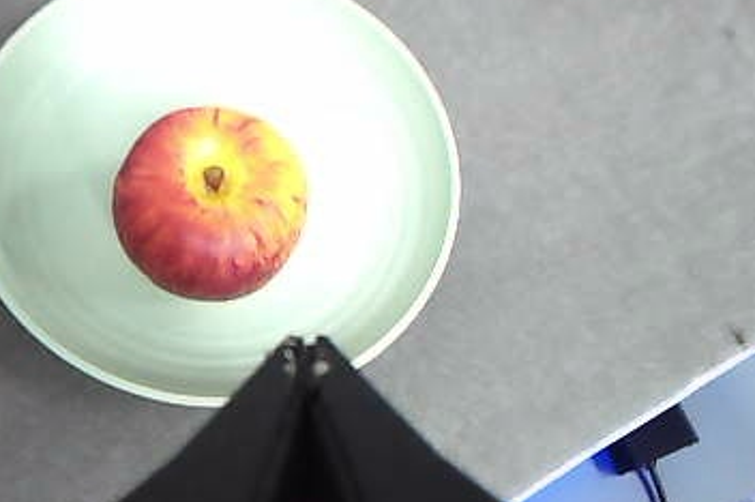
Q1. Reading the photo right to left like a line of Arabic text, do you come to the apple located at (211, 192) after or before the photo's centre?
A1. after

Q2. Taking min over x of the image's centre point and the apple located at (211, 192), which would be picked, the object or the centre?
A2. the object

